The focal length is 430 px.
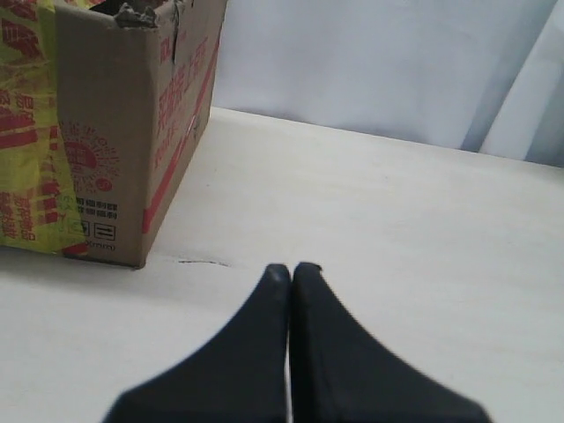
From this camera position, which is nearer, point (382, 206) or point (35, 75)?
point (35, 75)

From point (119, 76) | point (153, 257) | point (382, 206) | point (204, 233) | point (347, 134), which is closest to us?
point (119, 76)

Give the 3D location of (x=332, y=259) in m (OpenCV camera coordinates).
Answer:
(0.050, 0.062, 0.416)

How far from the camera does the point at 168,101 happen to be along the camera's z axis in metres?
0.33

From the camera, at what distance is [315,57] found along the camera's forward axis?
622mm

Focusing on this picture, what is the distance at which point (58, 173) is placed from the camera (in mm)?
314

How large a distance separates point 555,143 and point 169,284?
0.63m

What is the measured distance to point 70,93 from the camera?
0.28m

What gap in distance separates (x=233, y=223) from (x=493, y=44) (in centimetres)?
45.0

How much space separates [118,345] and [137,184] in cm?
11.3

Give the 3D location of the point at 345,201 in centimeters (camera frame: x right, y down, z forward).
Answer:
(7.6, 0.8, 50.5)

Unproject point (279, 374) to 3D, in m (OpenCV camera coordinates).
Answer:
(0.000, 0.026, 0.064)

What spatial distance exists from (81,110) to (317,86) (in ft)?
1.37

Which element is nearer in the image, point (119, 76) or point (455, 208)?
point (119, 76)

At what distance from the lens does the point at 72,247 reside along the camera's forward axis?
0.35 meters

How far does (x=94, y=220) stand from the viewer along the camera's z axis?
33.8 cm

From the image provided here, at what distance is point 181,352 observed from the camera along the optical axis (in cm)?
30.5

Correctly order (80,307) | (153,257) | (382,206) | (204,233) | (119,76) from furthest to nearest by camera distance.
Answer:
(382,206) > (204,233) > (153,257) > (80,307) > (119,76)

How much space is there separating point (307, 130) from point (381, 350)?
58.6 centimetres

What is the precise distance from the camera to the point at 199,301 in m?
0.35

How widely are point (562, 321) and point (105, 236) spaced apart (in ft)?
1.34

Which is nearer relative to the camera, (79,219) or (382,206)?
(79,219)

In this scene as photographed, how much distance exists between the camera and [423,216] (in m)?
0.51
